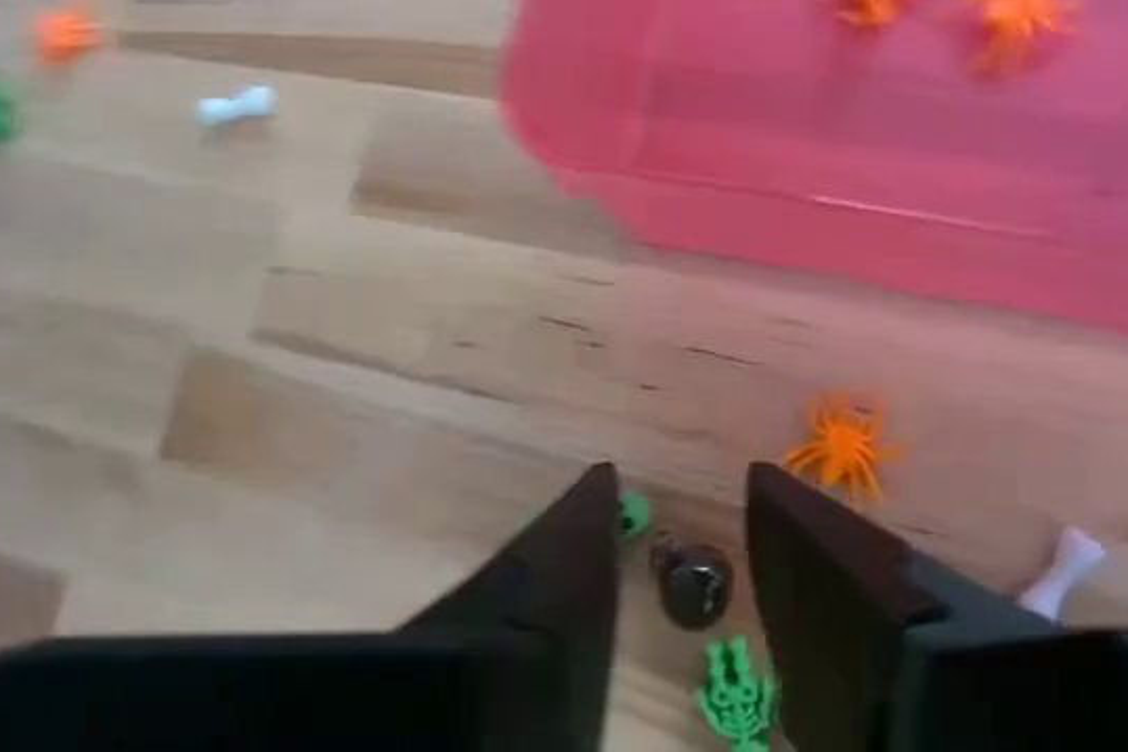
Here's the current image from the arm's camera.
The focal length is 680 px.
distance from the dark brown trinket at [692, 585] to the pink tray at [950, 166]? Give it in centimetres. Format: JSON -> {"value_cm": 12.7}
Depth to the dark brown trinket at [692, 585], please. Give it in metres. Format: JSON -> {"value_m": 0.170}
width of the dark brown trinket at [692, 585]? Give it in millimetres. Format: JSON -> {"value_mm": 21}
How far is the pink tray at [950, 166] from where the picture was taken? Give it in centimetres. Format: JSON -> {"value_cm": 17.5}
